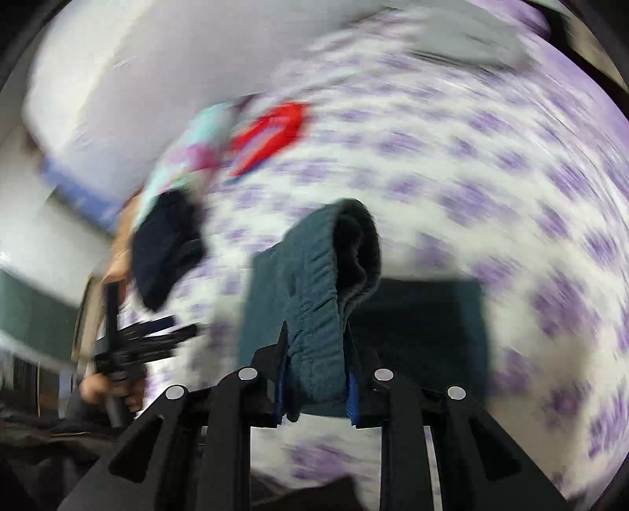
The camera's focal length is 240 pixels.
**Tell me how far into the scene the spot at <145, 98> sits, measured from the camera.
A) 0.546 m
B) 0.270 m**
A) 0.546 m

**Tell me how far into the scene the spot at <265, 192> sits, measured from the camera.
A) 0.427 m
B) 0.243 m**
A) 0.427 m

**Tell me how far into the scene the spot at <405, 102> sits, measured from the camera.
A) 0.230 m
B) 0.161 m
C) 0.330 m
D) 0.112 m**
C) 0.330 m

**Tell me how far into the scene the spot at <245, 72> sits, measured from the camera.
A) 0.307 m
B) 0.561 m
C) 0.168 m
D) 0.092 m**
B) 0.561 m

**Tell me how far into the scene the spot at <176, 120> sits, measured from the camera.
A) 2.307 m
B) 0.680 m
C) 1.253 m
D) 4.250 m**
B) 0.680 m

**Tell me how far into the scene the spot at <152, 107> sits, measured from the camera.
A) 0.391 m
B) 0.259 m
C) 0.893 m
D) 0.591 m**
D) 0.591 m

